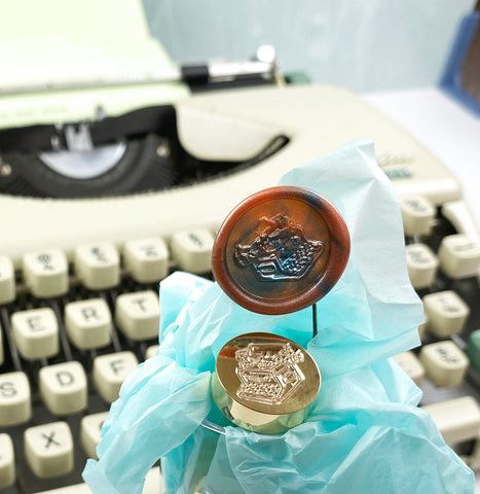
**For a two-finger grasp, how wide is the gold wax seal with typewriter motif at pixel (264,382)? I need it in meters.**
0.021

**Would you mind estimating how wide the cream colored key at pixel (49,449) is? I need it in meters.**
0.015

**distance from camera to the cream colored key at pixel (49,449)? I need it in meters.**
0.367

